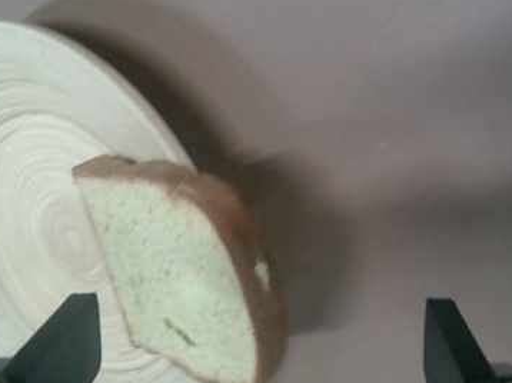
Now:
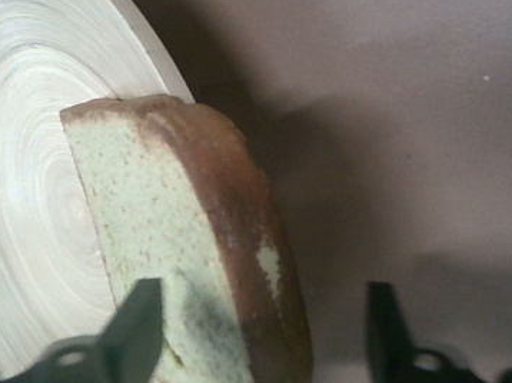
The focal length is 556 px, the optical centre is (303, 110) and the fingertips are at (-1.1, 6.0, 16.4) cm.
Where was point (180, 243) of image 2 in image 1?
[200, 264]
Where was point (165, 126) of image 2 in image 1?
[192, 194]
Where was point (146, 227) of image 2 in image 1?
[168, 254]
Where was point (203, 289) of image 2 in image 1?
[217, 292]
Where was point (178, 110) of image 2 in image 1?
[197, 181]
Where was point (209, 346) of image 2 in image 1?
[221, 327]
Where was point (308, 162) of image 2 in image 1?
[268, 195]
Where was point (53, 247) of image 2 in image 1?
[49, 271]
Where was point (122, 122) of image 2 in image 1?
[152, 186]
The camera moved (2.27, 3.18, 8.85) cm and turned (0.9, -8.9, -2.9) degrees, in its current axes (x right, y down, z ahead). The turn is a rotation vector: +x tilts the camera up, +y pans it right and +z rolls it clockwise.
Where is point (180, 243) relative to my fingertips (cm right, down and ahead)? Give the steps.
In image 1: (200, 264)
Lens distortion: small
With the camera's turn undone = (200, 264) rotated by (-0.9, 8.9, 2.9) degrees = (279, 267)
Shift in x = 279 - 180 = 99 px
Pixels from centre = 279 - 303 = -24 px
Depth = (focal length * move right - pixels from centre * move ahead) / shift = (556 * 2.27 - (-24) * 8.85) / 99 = (1262.12 - (-212.4)) / 99 = 1474.52 / 99 = 14.9 cm
Right of the camera = (x - centre x) * depth / focal length = (180 - 303) * 14.9 / 556 = -3.3 cm
Down from the camera = (y - centre y) * depth / focal length = (243 - 110) * 14.9 / 556 = 3.6 cm
Offset = (right, down, depth) - fingertips = (-3.3, 3.6, 14.9) - (-1.1, 6.0, 16.4) = (-2.2, -2.4, -1.5) cm
Between the fingers? no
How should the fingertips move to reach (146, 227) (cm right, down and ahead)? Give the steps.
In image 1: (168, 254)
Lens distortion: small
With the camera's turn undone = (168, 254) rotated by (-0.9, 8.9, 2.9) degrees = (249, 255)
Shift in x = 249 - 146 = 103 px
Pixels from centre = 249 - 303 = -54 px
Depth = (focal length * move right - pixels from centre * move ahead) / shift = (556 * 2.27 - (-54) * 8.85) / 103 = (1262.12 - (-477.9)) / 103 = 1740.02 / 103 = 16.9 cm
Right of the camera = (x - centre x) * depth / focal length = (146 - 303) * 16.9 / 556 = -4.8 cm
Down from the camera = (y - centre y) * depth / focal length = (227 - 110) * 16.9 / 556 = 3.6 cm
Offset = (right, down, depth) - fingertips = (-4.8, 3.6, 16.9) - (-1.1, 6.0, 16.4) = (-3.7, -2.4, 0.5) cm
Between the fingers? no
